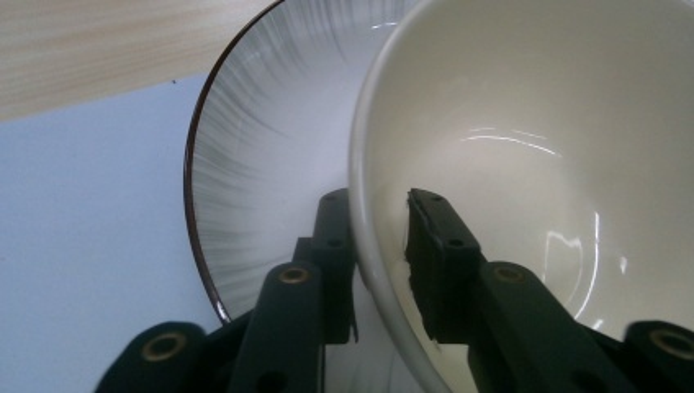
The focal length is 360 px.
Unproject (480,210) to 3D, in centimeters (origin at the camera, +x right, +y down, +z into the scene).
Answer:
(4.7, 0.5, 12.6)

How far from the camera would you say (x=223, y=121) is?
0.379 ft

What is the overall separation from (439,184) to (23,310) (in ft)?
0.456

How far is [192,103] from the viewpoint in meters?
0.143

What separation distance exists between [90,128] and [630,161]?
7.88 inches

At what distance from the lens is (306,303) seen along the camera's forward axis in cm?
6.1

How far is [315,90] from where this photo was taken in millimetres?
143

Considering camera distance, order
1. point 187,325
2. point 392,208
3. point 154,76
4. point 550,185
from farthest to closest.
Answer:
point 154,76
point 550,185
point 392,208
point 187,325

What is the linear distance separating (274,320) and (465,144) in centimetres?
10.9

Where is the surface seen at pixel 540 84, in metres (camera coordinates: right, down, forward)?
(0.072, -0.042, 0.131)

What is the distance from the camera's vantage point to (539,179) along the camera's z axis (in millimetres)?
138

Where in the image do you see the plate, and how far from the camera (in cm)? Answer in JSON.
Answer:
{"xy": [254, 164], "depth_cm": 12.4}

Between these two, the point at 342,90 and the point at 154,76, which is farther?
the point at 154,76

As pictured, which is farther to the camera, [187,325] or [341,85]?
[341,85]

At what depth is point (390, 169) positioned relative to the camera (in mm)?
114

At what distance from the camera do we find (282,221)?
124 millimetres

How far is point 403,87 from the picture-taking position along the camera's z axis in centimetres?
10.3
